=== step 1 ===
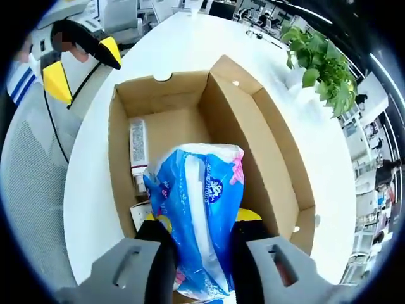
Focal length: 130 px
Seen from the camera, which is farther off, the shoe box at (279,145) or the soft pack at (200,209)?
Farther: the shoe box

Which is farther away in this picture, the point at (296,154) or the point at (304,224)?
The point at (296,154) is the farther one.

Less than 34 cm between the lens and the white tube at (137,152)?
Yes

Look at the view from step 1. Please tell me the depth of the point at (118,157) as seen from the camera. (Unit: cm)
Around 14 cm.

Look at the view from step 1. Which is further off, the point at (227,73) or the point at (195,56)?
The point at (195,56) is further.

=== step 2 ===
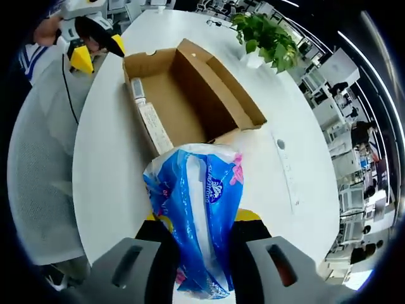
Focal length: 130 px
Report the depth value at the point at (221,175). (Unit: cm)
Its depth is about 9 cm.

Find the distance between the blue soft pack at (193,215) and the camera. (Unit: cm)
About 7 cm from the camera.

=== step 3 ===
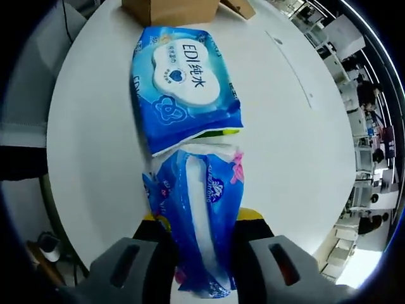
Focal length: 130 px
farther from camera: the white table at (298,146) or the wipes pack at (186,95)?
The white table is deeper.

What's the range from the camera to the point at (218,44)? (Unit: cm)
Maybe 20 cm.

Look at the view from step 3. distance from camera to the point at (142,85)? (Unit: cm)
12 cm or so.

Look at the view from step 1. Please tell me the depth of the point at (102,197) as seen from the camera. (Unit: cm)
Approximately 16 cm.

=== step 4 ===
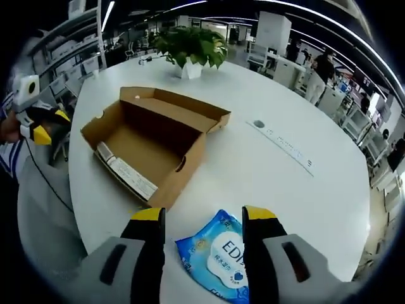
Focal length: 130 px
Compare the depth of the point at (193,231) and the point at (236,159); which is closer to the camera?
The point at (193,231), by the look of it.

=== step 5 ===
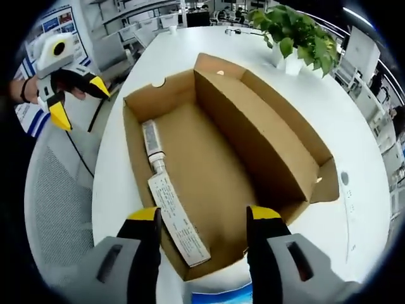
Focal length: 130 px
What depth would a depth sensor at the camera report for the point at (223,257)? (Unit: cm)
Roughly 10 cm from the viewpoint.

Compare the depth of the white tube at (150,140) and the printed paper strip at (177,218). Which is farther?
The white tube, by depth.

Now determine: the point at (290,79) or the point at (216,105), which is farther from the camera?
The point at (290,79) is farther.

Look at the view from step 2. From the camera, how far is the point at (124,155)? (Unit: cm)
The camera is 24 cm from the point at (124,155).

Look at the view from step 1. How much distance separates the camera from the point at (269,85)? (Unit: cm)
About 38 cm.

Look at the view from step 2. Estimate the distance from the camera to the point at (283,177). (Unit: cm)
That's 35 cm.

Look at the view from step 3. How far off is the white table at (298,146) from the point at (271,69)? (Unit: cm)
Roughly 17 cm.

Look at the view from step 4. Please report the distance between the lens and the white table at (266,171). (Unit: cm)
The camera is 30 cm from the white table at (266,171).

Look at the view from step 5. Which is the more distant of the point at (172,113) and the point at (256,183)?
That would be the point at (172,113).

